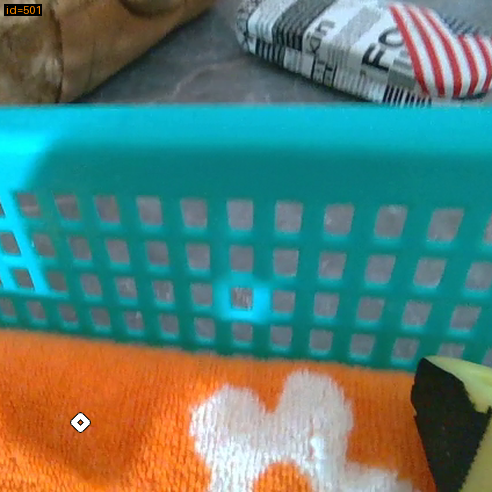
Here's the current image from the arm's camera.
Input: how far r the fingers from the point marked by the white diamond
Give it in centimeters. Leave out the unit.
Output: 2.9
